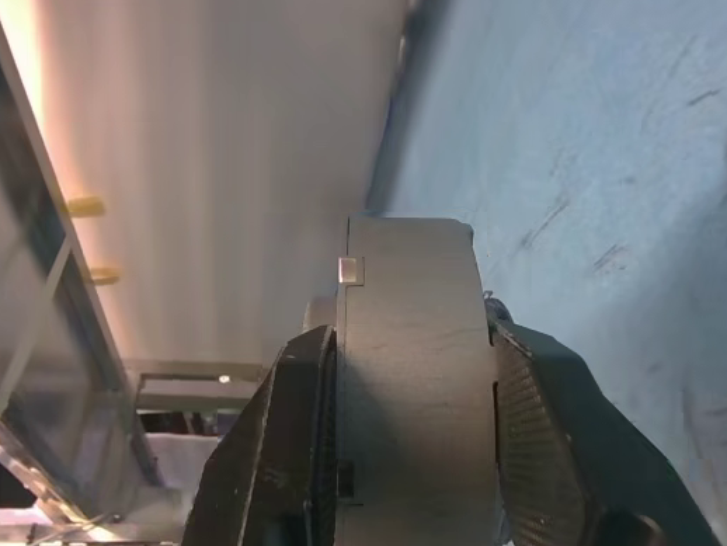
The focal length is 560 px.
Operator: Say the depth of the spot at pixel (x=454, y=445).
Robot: 9 centimeters.
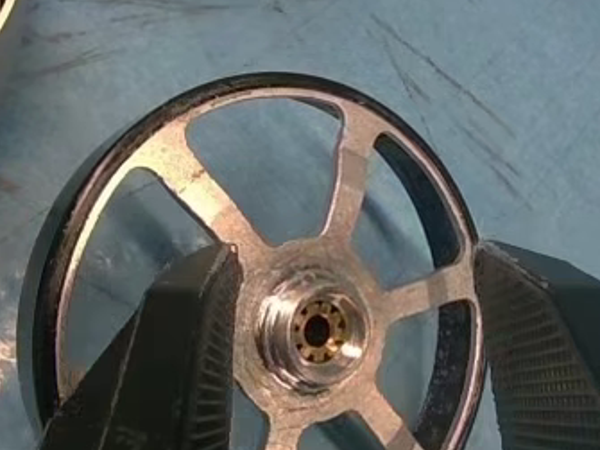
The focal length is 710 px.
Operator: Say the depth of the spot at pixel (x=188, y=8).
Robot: 16 centimeters.
